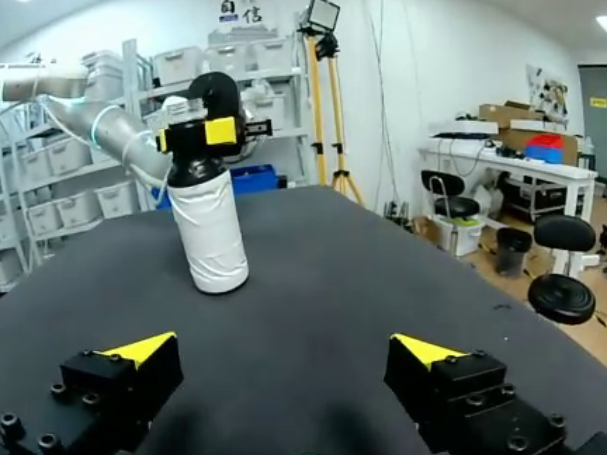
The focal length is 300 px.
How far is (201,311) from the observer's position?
0.279m

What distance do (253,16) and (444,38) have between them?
187.4 cm

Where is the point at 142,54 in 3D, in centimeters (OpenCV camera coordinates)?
(-133.1, -149.6, 192.4)

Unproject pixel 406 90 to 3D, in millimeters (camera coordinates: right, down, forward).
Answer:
(962, -1267, 2416)

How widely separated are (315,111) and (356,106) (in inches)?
28.83

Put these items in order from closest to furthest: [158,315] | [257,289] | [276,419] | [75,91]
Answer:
[276,419]
[158,315]
[257,289]
[75,91]

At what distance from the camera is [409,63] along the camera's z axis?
234.6cm

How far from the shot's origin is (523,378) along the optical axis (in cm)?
14.4

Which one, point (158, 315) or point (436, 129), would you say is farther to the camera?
point (436, 129)

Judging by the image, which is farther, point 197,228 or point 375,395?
point 197,228

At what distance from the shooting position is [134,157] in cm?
46.7

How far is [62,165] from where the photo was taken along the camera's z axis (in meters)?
1.581

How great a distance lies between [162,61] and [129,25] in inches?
37.76

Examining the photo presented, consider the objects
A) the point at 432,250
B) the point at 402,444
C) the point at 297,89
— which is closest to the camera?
the point at 402,444

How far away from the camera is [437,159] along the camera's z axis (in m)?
2.256

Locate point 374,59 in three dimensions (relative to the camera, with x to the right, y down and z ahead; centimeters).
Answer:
(64.6, -149.6, 228.8)

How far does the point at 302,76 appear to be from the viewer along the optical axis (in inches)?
69.34

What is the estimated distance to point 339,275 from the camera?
13.02 inches

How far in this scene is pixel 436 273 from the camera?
31.0cm

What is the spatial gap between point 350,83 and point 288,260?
236.2 centimetres

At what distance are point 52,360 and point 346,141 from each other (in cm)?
250.9

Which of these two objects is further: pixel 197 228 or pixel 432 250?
pixel 432 250

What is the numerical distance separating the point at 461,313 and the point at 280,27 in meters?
2.583
